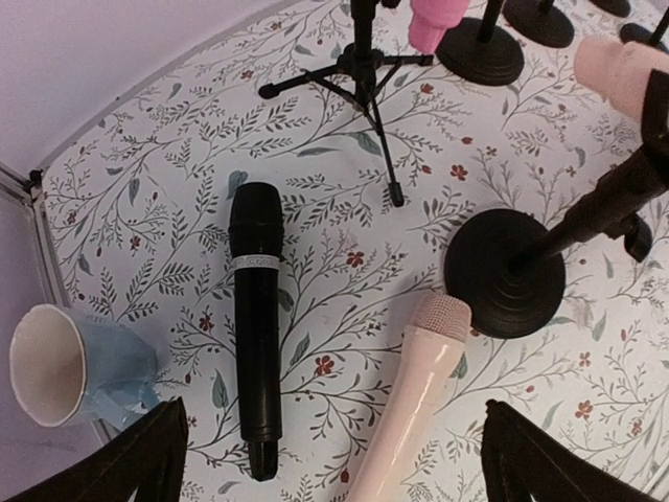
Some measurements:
The sideways direction that takes the gripper away from the blue cup is right.
the blue cup is the destination; in depth from the camera, the microphone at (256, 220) goes closer
To reach the blue cup, the microphone would have to move horizontally in the image, toward the left.
The microphone is the target; the vertical direction the blue cup needs to travel in the image is up.
